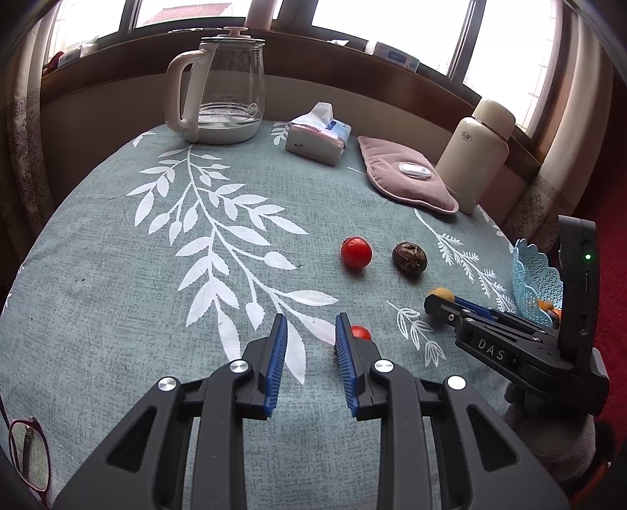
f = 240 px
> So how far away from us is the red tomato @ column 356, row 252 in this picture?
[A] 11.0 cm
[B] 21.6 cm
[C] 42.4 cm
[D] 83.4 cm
B
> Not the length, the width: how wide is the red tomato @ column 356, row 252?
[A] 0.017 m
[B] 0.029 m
B
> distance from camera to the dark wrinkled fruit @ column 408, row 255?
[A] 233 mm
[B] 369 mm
A
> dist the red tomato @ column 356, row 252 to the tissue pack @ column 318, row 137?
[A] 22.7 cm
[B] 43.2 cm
A
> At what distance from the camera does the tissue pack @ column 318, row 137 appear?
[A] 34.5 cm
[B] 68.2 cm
A
